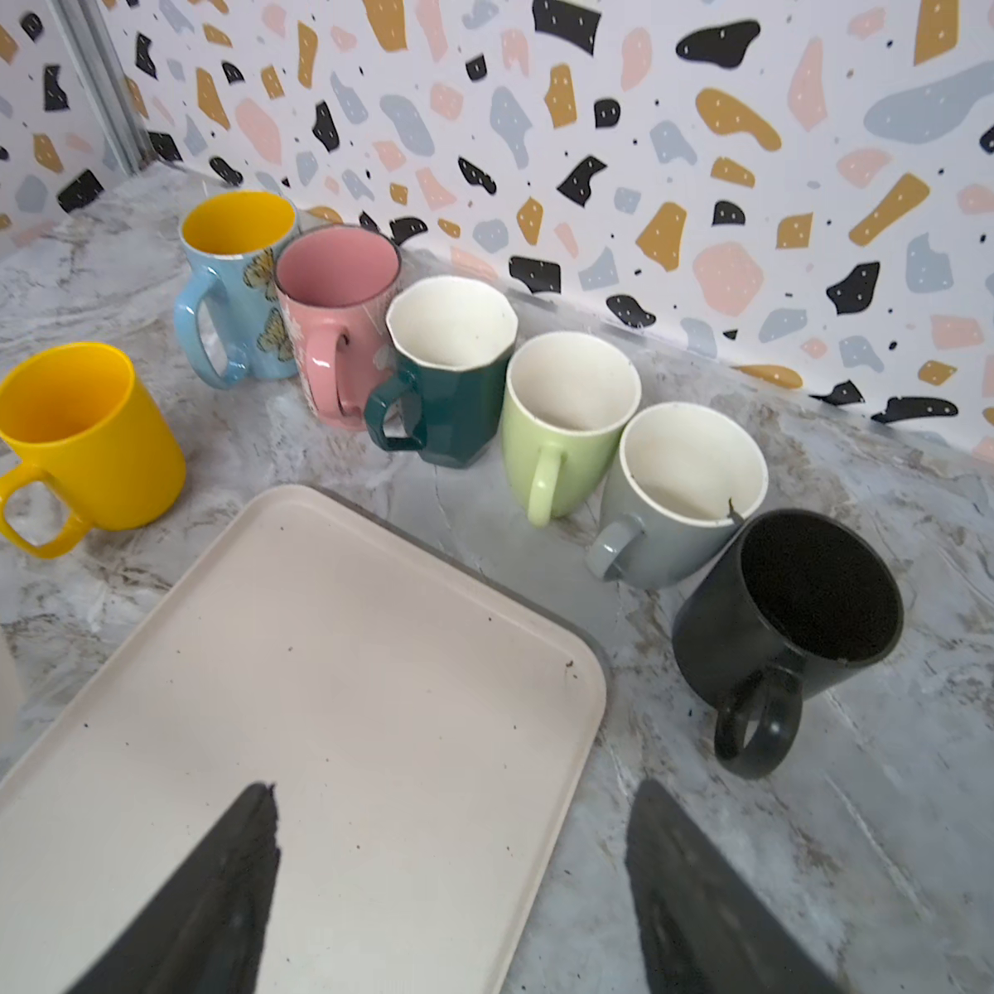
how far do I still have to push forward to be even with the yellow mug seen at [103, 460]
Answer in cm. 25.2cm.
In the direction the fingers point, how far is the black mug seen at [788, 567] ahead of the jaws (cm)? 20.5cm.
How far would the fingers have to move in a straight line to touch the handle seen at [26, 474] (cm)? 34.3cm.
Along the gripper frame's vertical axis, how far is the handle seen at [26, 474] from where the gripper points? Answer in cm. Down 5.0cm.
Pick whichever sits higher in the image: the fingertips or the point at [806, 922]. The fingertips.
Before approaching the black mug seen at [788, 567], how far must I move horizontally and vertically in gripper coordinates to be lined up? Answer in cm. Right 19.7cm / down 9.4cm.
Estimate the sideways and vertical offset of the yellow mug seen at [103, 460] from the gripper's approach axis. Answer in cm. Left 20.9cm / down 5.0cm.
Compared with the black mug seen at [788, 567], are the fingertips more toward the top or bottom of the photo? Bottom.
